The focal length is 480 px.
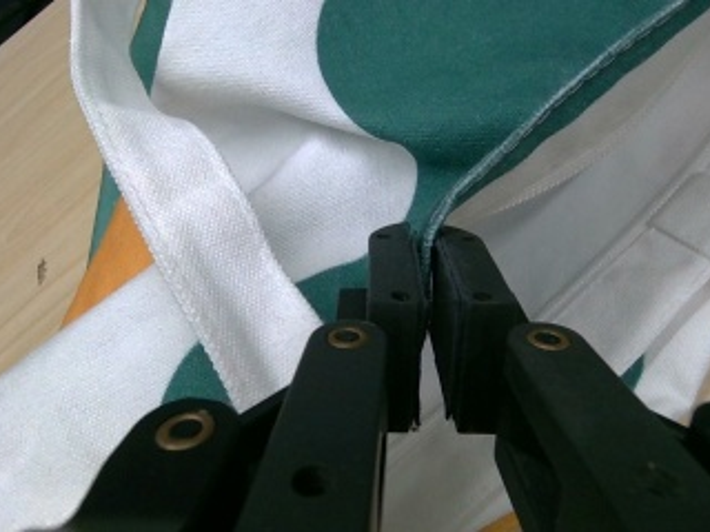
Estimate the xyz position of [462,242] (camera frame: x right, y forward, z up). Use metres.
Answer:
(0.024, 0.103, 0.005)

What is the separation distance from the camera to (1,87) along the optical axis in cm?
35.3

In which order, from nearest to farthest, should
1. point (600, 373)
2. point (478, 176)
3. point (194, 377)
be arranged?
point (600, 373)
point (478, 176)
point (194, 377)

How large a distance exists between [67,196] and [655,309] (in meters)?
0.296

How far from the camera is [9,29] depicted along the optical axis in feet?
5.676

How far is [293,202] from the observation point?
15.8cm

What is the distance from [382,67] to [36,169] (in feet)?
0.829

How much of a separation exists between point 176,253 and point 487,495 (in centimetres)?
10.3

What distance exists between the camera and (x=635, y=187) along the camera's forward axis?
159 millimetres

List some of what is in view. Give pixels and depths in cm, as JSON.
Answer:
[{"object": "strap", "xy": [176, 242], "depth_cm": 11.2}]

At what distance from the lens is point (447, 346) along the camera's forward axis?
0.087 meters

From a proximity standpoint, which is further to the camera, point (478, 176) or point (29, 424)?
point (29, 424)

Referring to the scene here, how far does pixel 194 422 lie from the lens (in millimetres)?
63

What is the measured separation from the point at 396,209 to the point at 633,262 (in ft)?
0.258

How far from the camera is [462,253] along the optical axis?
0.322ft

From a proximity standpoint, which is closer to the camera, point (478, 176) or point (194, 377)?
point (478, 176)

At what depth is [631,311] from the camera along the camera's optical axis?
0.143m

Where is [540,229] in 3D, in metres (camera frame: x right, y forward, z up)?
(0.065, 0.163, 0.013)
